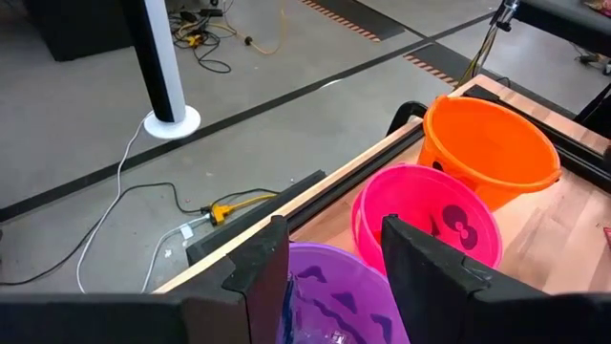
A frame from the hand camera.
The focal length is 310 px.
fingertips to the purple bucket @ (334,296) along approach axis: 14 centimeters.
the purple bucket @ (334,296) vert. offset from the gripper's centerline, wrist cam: Down by 16 centimeters.
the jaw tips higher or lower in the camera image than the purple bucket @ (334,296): Higher.
